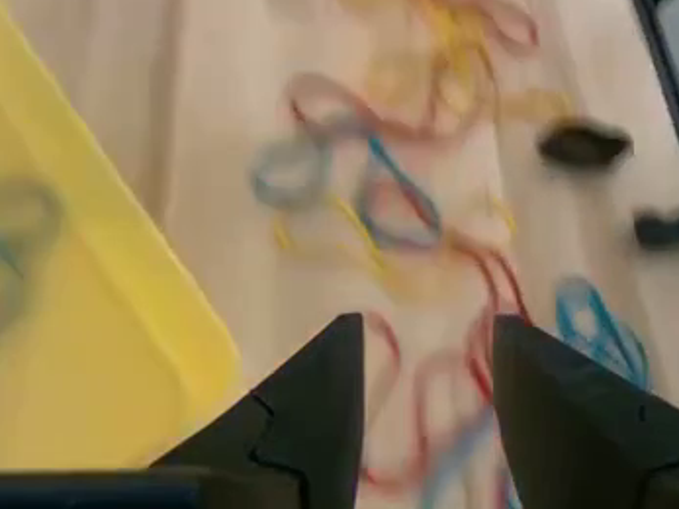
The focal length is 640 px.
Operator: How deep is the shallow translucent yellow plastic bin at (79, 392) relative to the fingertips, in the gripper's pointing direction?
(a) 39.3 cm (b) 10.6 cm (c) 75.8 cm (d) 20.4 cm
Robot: b
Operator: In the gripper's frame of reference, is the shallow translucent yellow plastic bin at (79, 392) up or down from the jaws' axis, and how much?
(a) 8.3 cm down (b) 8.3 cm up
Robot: a
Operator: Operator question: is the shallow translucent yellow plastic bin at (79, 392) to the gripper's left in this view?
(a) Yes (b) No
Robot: a
